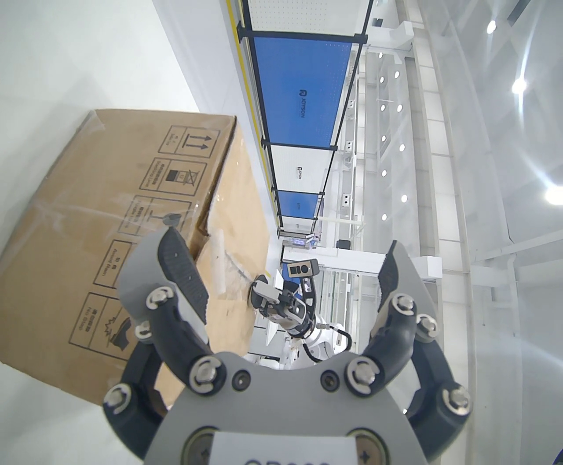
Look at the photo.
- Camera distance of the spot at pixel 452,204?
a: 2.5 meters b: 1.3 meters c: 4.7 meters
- c
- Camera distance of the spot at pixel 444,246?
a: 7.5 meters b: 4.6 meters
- b
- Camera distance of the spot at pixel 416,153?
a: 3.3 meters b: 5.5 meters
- b
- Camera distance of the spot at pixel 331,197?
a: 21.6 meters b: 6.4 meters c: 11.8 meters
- b
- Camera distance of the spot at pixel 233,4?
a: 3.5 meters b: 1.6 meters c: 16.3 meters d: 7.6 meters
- b
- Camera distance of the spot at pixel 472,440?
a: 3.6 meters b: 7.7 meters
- a
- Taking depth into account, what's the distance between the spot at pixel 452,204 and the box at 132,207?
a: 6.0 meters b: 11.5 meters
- a
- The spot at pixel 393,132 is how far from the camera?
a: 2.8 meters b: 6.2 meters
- b
